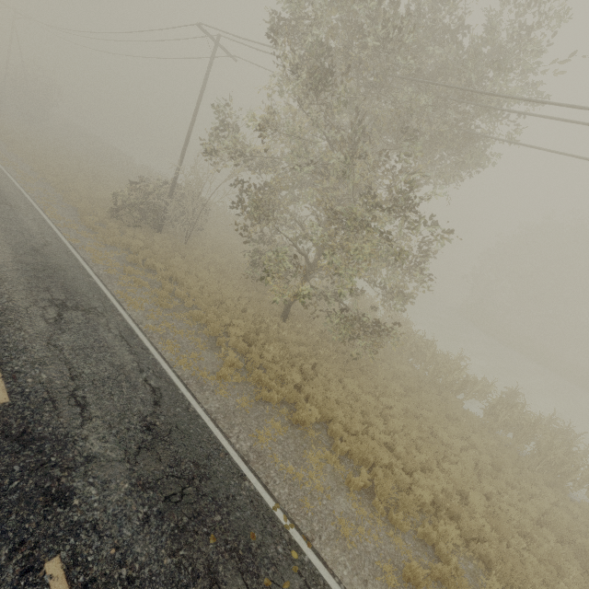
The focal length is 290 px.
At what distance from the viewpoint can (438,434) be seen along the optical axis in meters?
11.6

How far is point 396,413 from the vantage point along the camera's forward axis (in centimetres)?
1179

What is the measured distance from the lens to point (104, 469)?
19.1ft

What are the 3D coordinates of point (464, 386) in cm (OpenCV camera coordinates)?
(889, 484, 1542)

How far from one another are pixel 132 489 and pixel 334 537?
14.8 ft

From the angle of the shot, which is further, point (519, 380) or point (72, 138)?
point (72, 138)

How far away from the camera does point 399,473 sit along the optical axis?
901 cm

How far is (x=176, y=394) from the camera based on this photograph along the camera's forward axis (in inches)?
328

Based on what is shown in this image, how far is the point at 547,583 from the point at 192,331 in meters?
12.8

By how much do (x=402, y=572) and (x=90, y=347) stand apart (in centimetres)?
976

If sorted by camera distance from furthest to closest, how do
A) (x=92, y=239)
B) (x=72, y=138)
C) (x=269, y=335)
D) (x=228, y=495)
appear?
(x=72, y=138) > (x=92, y=239) > (x=269, y=335) > (x=228, y=495)

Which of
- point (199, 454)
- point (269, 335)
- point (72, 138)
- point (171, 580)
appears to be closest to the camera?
point (171, 580)

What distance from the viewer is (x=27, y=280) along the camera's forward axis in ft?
33.1

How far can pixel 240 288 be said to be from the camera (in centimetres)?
1717

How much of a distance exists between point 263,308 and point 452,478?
10.6 m

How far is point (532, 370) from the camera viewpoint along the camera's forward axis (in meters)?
28.7

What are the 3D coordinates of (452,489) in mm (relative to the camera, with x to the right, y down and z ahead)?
(5196, 6408, 9695)

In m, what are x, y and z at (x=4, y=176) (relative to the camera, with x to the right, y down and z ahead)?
(-17.99, -7.33, 18.25)

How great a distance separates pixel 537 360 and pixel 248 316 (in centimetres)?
3481

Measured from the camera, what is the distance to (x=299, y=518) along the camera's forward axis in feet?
22.1

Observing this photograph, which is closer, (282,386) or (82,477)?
(82,477)

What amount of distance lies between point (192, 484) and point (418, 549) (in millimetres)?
5722

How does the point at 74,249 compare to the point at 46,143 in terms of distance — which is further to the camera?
the point at 46,143
